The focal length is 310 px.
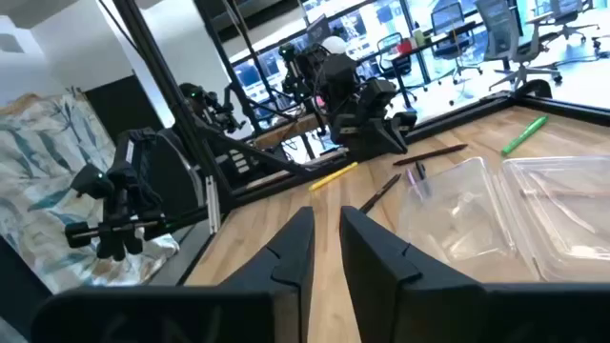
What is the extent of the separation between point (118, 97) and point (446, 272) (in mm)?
3134

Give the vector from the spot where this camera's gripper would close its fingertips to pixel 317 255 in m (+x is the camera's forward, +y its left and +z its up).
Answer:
(0.344, -0.010, -0.103)

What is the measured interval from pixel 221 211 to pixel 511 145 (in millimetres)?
632

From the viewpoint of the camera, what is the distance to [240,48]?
138.01 inches

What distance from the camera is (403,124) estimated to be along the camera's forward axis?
61.4 cm

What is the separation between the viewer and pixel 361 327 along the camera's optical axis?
0.278 feet

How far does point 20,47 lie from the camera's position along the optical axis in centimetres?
251.9

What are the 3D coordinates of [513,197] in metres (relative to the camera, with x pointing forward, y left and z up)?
(0.392, -0.265, -0.032)

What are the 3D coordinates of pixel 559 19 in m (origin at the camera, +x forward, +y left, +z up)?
(3.099, -2.561, 1.531)

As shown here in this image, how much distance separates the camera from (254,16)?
351.6 cm

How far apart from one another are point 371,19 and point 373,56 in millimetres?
397

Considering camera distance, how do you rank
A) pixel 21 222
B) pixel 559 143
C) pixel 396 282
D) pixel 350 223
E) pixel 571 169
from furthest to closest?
pixel 21 222 → pixel 559 143 → pixel 571 169 → pixel 350 223 → pixel 396 282

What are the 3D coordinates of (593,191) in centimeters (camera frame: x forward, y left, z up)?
(34.5, -32.4, -2.2)

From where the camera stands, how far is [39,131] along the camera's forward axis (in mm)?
2277

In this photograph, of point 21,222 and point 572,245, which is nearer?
point 572,245

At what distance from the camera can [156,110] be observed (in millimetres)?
2675

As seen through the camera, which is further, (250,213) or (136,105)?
(136,105)

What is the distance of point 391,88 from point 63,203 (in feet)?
8.40

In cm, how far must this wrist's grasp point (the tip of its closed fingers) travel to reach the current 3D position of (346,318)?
25.6

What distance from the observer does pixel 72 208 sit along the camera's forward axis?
2276 mm

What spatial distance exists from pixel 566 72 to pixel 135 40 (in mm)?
3685

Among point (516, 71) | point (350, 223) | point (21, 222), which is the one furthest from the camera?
point (516, 71)

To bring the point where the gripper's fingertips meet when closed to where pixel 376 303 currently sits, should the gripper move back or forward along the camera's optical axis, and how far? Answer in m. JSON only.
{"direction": "back", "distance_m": 0.036}

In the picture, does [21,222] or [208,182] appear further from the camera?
[21,222]

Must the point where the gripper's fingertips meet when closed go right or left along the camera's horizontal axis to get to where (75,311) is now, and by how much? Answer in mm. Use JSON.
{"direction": "left", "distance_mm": 35}

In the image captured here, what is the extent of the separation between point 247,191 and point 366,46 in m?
3.24

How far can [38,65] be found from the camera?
262.5 centimetres
